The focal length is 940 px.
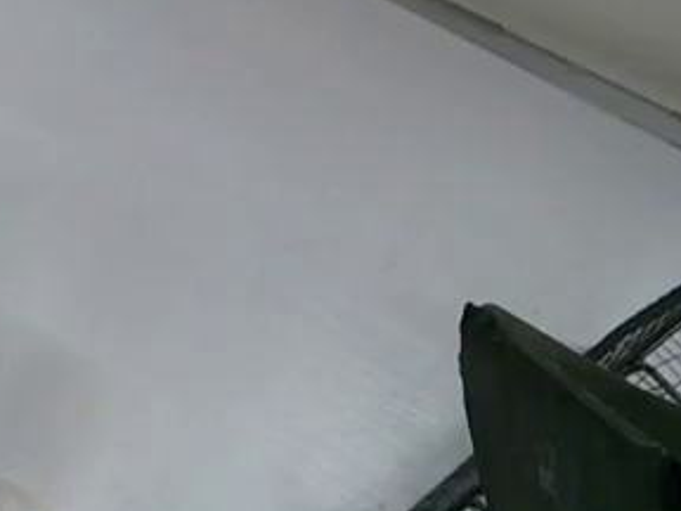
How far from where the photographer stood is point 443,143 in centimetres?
59.2

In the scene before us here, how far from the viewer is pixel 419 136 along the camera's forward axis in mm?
592

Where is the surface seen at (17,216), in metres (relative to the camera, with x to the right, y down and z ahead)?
(-0.194, -0.023, 0.543)

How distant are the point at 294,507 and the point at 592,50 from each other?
1.124 ft

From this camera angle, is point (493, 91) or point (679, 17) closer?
point (679, 17)

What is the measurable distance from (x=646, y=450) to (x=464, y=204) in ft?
1.617

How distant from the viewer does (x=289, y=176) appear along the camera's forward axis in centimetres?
57.3

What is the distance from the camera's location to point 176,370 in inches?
20.69

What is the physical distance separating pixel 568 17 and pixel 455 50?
0.072m

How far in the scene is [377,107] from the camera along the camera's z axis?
59.5 cm

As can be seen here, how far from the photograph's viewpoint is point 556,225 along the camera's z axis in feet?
1.911

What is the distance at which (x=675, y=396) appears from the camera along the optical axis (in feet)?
1.804

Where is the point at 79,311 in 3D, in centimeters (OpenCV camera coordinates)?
(-15.1, 3.2, 52.9)

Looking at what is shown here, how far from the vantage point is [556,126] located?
0.605 metres

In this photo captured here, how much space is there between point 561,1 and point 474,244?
16.3 cm

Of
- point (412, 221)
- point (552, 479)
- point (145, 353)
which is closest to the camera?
point (552, 479)

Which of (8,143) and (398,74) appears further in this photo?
(398,74)

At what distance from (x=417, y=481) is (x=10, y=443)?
0.223 meters

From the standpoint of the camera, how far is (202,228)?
1.820 ft

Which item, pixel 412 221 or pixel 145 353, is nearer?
pixel 145 353

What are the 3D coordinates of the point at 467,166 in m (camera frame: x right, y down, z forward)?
(0.077, -0.055, 0.588)

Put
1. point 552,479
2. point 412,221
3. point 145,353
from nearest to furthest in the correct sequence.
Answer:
point 552,479
point 145,353
point 412,221

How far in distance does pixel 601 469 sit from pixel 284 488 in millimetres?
431
